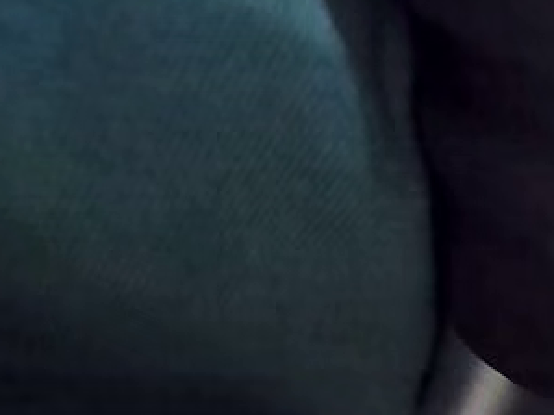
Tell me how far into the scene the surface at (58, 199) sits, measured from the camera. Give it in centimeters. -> 7.3 centimeters
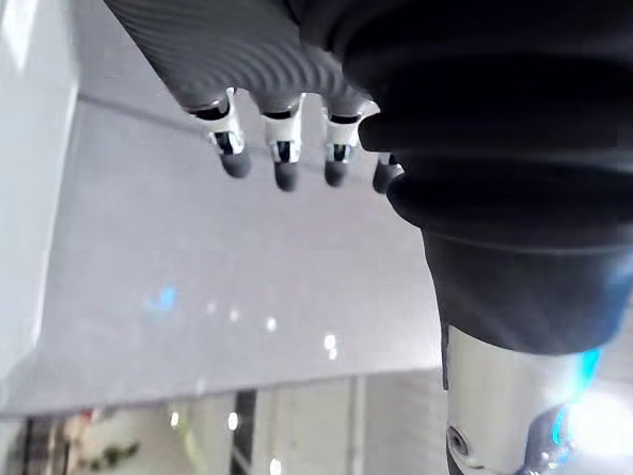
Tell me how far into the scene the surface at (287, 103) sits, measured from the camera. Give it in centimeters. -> 12.9 centimeters
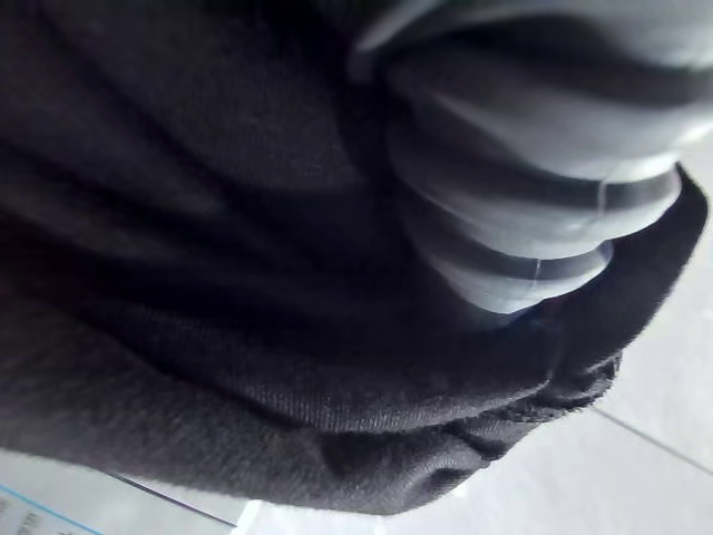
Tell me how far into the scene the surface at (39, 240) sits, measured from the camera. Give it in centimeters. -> 5.6 centimeters
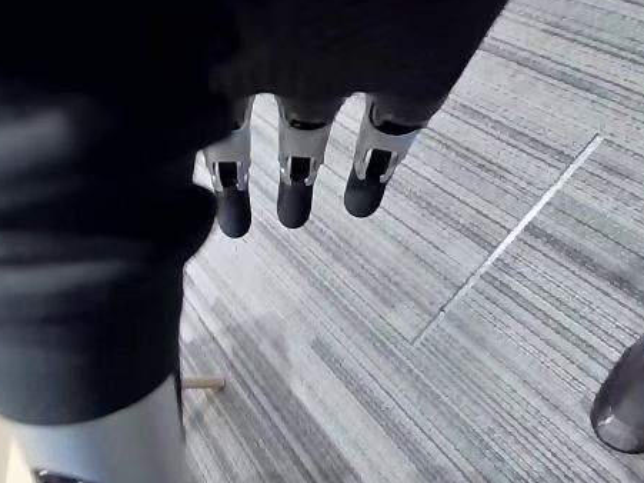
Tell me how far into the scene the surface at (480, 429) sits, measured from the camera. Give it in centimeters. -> 50.0 centimeters
